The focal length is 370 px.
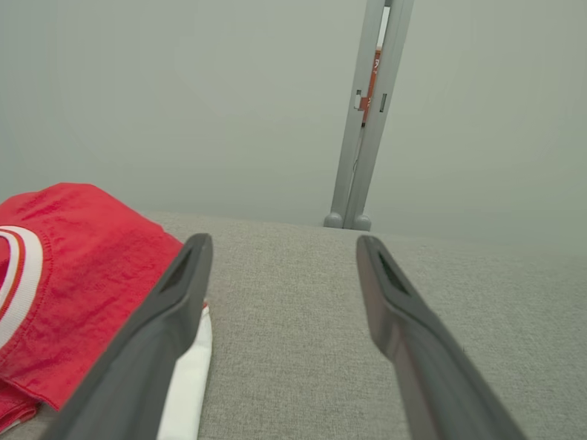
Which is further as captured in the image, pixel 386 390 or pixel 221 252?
pixel 221 252

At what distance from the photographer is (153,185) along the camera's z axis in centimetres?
74.8

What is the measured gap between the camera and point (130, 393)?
0.195 feet

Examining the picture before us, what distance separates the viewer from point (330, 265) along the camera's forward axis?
383mm

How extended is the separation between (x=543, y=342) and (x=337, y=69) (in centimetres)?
53.4

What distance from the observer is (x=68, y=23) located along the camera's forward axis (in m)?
0.601

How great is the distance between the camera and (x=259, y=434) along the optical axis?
215mm

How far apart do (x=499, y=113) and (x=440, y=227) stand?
0.259 meters

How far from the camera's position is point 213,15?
61.4 cm

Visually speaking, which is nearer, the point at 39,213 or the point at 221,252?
the point at 39,213

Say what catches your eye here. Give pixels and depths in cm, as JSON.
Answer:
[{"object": "garment", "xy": [21, 306], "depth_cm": 19.4}]

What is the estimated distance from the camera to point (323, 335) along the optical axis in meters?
0.291

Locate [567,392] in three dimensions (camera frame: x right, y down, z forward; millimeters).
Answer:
(203, 128, 269)

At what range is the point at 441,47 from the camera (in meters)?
0.658

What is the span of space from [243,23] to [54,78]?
361 mm

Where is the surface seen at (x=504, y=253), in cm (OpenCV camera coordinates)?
(26.9, 4.3, 47.1)

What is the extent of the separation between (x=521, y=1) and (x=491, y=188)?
347 millimetres

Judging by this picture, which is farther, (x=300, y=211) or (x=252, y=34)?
(x=300, y=211)
